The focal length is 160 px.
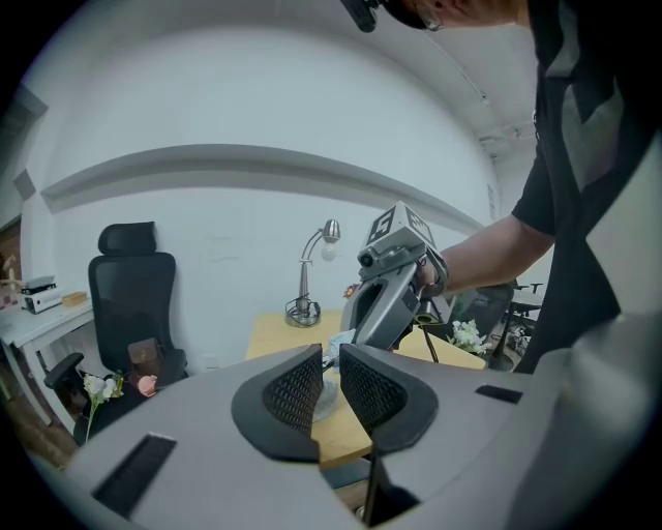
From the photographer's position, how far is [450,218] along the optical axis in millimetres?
1431

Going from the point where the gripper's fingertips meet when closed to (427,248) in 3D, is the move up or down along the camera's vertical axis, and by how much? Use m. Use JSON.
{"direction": "up", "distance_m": 0.072}

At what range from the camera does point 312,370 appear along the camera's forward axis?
3.39 inches

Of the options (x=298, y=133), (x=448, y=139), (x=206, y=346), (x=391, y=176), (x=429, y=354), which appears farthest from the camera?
(x=448, y=139)

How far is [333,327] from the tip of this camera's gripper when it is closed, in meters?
0.502

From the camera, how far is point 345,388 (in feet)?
0.306

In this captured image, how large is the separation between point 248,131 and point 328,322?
0.942 meters

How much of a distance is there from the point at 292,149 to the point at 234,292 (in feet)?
2.539

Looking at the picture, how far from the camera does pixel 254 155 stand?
25.29 inches

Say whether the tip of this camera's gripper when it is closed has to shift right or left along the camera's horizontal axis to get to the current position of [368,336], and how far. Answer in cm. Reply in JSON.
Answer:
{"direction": "right", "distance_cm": 2.2}

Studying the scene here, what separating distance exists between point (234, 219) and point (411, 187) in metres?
1.140

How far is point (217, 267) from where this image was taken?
2.284ft

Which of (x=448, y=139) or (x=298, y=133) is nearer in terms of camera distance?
(x=298, y=133)

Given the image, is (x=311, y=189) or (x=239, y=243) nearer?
(x=239, y=243)

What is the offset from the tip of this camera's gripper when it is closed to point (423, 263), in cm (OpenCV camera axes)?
(10.0, -5.6, 5.4)

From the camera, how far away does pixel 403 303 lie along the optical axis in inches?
5.27

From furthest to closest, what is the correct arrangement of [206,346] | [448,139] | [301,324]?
[448,139] → [206,346] → [301,324]

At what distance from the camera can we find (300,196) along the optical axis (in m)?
0.821

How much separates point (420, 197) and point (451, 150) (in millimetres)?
886

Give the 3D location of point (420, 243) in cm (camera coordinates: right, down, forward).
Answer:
(10.5, -2.5, 16.5)

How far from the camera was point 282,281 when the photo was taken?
83.3 centimetres

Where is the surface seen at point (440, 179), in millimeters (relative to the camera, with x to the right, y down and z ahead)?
(961, -754, 1095)

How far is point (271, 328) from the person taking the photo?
20.86 inches

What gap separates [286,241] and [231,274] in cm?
33.7

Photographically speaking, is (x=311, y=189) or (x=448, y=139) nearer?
(x=311, y=189)

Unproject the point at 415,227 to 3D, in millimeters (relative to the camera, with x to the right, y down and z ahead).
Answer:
(102, -46, 170)

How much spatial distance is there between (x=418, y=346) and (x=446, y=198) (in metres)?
1.349
